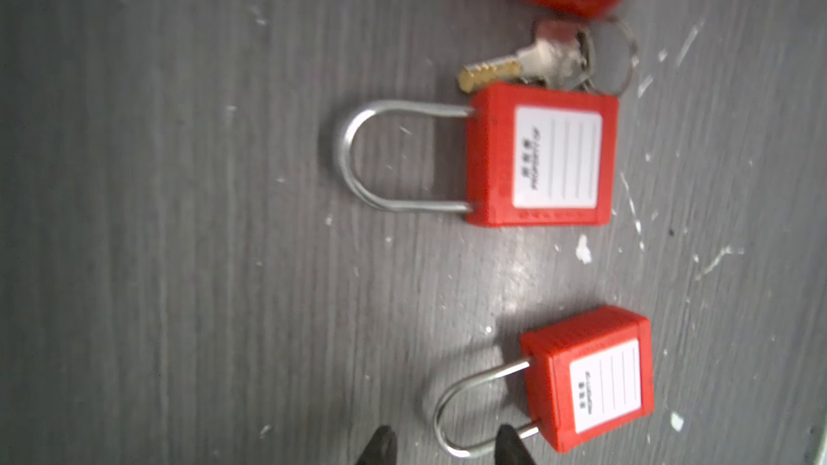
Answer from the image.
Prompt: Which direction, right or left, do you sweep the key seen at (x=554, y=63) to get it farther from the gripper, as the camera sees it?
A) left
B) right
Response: B

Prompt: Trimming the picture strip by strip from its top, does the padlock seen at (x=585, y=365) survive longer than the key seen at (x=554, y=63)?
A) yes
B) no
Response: A

